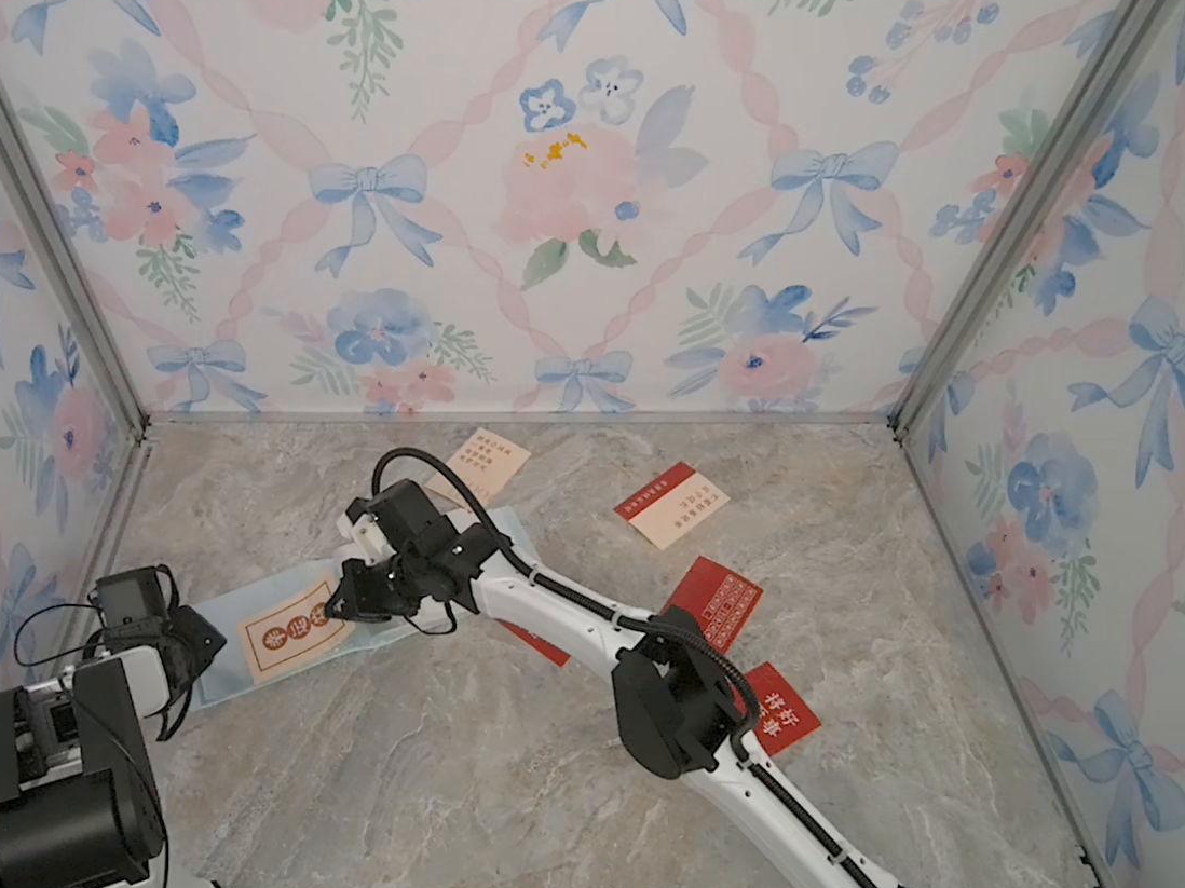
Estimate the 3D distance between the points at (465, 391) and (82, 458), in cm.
55.7
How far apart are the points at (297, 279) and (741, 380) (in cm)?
66.6
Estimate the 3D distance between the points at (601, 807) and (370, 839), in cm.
24.8
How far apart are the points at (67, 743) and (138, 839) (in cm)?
9.2
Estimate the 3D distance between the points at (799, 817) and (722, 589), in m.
0.397
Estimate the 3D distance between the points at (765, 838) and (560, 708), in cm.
30.4
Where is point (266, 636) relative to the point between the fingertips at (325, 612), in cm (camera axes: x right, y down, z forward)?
-7.4, 3.0, 0.5
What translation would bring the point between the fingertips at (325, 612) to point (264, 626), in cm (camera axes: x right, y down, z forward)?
-7.7, 1.9, 1.3
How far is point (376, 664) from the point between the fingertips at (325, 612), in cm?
8.9
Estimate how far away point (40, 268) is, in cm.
101.6
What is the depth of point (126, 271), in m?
1.066
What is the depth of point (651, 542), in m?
1.088
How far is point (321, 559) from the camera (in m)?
1.063
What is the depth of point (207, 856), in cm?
83.6
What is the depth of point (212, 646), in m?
0.890
